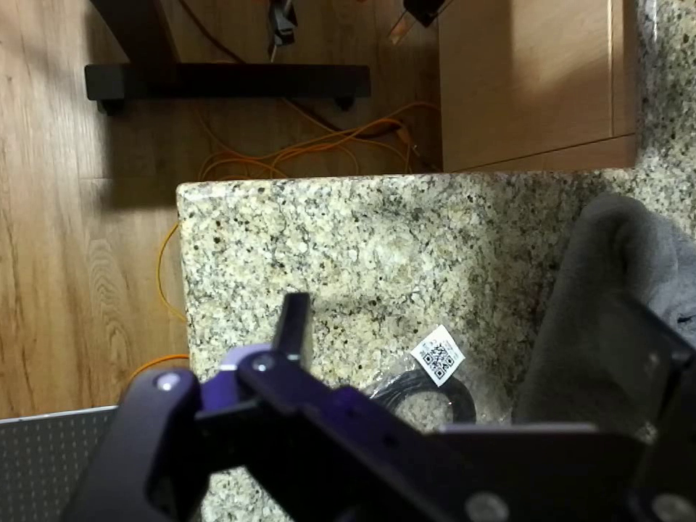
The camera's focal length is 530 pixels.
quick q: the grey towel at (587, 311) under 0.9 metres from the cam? yes
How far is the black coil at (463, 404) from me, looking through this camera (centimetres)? 61.5
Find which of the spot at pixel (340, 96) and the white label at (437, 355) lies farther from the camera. spot at pixel (340, 96)
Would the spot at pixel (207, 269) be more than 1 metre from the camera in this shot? no
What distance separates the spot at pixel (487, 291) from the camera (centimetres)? 62.0
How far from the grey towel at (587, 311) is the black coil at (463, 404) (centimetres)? 18.1
